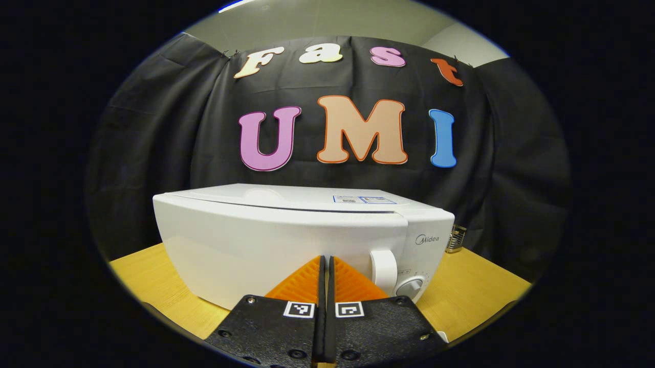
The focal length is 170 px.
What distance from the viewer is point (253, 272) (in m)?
0.141

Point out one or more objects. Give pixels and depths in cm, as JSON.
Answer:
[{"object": "boxy white microwave oven", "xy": [302, 240], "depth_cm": 13.5}]

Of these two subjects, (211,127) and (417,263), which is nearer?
(417,263)

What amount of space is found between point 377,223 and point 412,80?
80.7 cm

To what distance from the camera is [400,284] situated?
144mm

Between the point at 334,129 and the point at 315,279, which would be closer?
the point at 315,279

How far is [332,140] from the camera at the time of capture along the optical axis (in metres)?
0.568

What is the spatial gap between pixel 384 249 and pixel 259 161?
2.016 ft

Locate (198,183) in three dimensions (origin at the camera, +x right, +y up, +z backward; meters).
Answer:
(-0.655, 0.024, -0.655)

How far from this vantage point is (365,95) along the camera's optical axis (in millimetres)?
557

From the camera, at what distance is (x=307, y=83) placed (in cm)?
57.6

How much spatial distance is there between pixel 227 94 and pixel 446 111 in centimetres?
113.0

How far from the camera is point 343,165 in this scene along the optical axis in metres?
0.581

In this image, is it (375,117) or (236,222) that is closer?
(236,222)

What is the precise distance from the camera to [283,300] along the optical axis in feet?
0.220

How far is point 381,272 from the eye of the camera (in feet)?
0.374

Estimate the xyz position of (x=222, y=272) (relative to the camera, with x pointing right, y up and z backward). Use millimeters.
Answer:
(-127, -118, -143)

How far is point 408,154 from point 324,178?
1.128ft
